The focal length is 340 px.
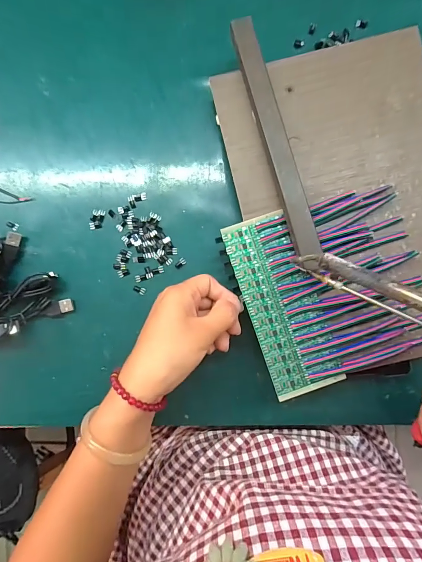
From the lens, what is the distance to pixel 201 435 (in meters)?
0.377

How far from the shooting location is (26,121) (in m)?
0.359

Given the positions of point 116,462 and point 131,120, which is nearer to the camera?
point 116,462

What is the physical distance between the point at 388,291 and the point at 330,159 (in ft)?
0.473

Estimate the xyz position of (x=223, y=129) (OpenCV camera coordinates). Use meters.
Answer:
(0.012, -0.144, 0.328)

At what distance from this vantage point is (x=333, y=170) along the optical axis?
1.058 ft

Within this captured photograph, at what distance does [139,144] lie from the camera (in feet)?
1.177

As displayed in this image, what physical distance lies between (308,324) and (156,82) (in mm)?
290

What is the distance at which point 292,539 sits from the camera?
210mm

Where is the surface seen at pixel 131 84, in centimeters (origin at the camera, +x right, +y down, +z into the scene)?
(-8.3, -20.5, 35.9)

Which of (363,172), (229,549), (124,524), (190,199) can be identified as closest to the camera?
(229,549)

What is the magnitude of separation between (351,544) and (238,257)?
0.219 m

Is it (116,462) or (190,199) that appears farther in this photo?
(190,199)

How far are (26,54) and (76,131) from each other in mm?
107

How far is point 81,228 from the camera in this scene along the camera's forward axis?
0.357 metres

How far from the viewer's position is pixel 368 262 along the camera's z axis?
31.2cm

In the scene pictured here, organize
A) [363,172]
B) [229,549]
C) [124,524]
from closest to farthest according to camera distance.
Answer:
1. [229,549]
2. [363,172]
3. [124,524]

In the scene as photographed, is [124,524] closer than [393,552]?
No

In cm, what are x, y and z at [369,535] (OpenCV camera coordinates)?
(9.8, 15.8, 21.3)

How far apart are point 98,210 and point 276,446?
0.959 ft

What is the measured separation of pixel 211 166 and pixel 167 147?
0.050m

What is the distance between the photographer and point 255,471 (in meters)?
0.320

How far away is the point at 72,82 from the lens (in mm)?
361
